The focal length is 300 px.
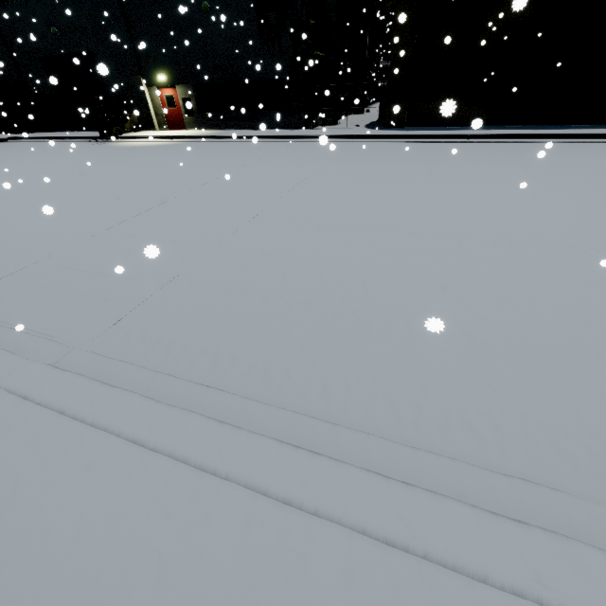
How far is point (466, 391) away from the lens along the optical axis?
9.43ft

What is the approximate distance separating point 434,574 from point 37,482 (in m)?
2.63

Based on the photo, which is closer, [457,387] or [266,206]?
[457,387]

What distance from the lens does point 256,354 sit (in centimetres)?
339

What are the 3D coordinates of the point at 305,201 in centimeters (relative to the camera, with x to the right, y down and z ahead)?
(6, -258, 769)

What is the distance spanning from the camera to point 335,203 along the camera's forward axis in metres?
7.45

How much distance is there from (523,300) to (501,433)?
2159 millimetres

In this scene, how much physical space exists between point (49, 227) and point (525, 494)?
950cm

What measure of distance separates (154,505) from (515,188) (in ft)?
31.0

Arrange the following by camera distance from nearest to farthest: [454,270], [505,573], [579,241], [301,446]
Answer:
[505,573], [301,446], [454,270], [579,241]

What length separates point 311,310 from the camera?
158 inches

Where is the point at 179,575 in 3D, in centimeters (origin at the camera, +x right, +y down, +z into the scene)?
(-69, 151, 168)

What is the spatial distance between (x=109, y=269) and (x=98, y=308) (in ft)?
4.11

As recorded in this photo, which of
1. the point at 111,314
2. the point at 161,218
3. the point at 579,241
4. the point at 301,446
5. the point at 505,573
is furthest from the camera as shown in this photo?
the point at 161,218

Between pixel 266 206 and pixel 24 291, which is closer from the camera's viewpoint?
pixel 24 291

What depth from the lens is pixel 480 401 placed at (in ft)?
9.03

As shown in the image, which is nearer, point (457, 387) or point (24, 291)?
point (457, 387)

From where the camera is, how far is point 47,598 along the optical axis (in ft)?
5.34

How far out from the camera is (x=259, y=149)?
1425 cm

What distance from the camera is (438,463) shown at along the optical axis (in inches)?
89.6

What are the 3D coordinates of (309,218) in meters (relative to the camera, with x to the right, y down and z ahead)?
(0.14, -1.88, 6.71)

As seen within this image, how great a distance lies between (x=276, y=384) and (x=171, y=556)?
60.1 inches

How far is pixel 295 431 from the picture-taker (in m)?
2.53
